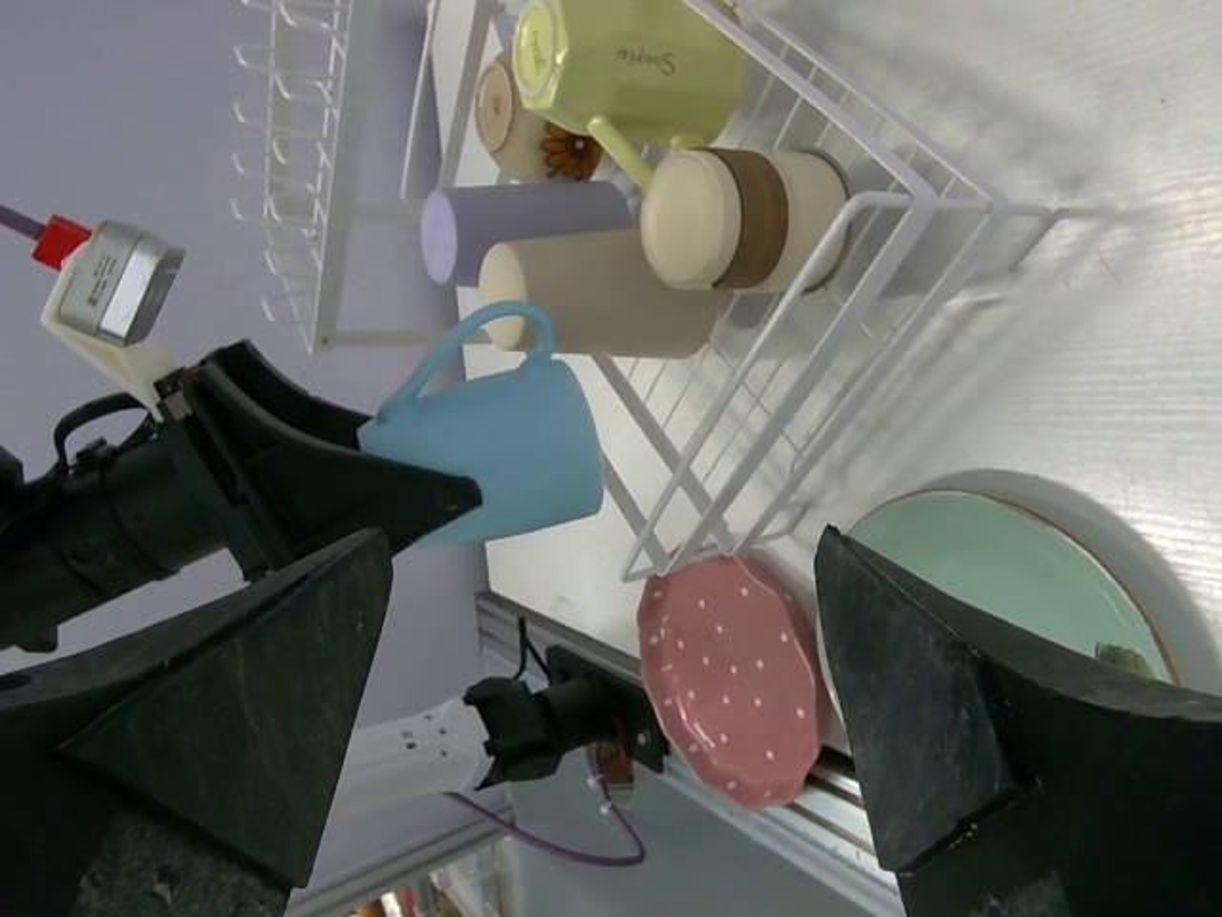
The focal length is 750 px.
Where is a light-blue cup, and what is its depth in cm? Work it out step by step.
Pixel: (516, 430)
Endpoints: (438, 348), (525, 532)
Span in the image = √((525 - 438)² + (532 - 348)²) = 204 px
Physical span ≈ 9.5 cm
Distance from the camera = focal length · physical span / span in the image = 750 · 9.5 / 204 = 34.9 cm
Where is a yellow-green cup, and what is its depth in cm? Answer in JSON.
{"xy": [625, 71], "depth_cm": 38.7}
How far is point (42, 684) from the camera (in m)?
0.074
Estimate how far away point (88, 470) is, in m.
0.304
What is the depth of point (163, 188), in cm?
76.3
